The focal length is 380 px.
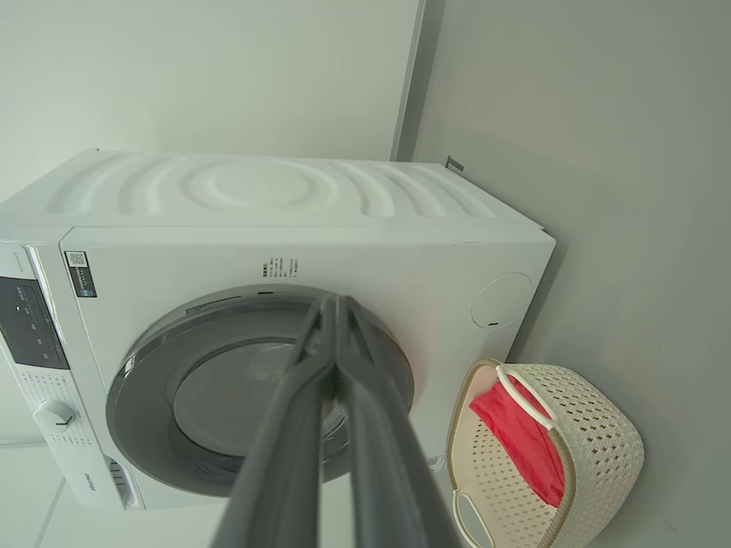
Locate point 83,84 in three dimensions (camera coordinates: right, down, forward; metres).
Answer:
(-0.640, -0.434, 0.796)

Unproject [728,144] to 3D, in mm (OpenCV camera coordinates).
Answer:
(312, -111, 351)

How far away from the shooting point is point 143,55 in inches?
32.03

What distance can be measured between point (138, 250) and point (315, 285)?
0.222 m

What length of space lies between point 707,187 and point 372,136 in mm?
806

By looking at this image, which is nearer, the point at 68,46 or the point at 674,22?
the point at 674,22

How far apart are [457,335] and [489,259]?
131 mm

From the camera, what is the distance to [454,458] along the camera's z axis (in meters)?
0.639

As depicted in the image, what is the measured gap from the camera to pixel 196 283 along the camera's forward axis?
46.9cm

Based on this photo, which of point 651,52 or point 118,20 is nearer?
point 651,52

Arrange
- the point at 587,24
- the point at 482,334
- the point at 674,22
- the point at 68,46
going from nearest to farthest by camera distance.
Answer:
the point at 674,22 → the point at 587,24 → the point at 482,334 → the point at 68,46

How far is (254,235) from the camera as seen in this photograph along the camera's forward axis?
47.5 centimetres

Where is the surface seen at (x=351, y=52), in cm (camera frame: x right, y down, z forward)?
(-3.8, -53.7, 94.4)

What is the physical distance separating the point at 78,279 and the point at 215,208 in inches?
8.04

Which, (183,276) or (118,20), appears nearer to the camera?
(183,276)

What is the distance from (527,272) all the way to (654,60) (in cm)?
27.4

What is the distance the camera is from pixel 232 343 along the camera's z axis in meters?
0.496

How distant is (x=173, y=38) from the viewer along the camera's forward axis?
823 mm

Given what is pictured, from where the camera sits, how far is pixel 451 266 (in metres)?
0.540

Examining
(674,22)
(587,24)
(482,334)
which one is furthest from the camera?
(482,334)

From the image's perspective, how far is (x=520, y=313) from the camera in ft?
1.988

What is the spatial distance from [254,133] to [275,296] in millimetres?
661

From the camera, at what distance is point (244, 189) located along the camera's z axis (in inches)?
23.26
